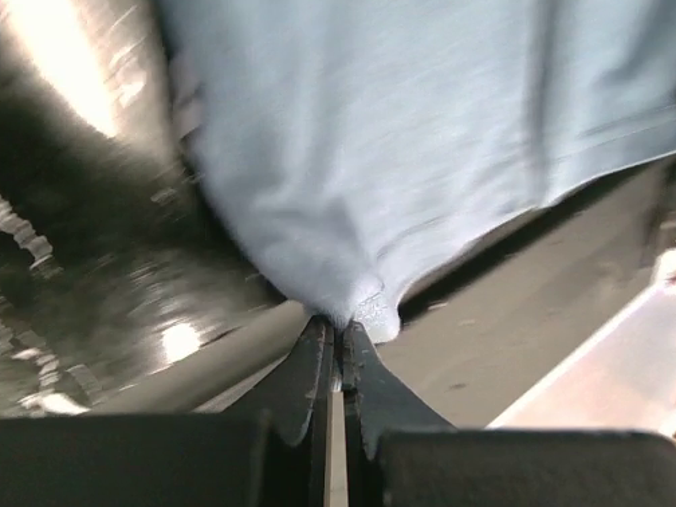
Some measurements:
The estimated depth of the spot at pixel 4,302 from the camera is 11.7 centimeters.
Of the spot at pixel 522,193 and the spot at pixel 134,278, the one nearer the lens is the spot at pixel 134,278.
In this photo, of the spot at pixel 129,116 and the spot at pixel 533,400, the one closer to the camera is the spot at pixel 129,116.
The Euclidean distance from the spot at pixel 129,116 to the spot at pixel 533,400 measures 31.2 centimeters.
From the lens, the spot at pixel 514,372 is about 30.3 centimeters away.
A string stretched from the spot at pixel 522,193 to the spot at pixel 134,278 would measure 14.9 centimeters.
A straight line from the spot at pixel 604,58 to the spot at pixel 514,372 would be 17.7 centimeters long.
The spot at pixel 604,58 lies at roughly 20.4 centimeters from the camera.
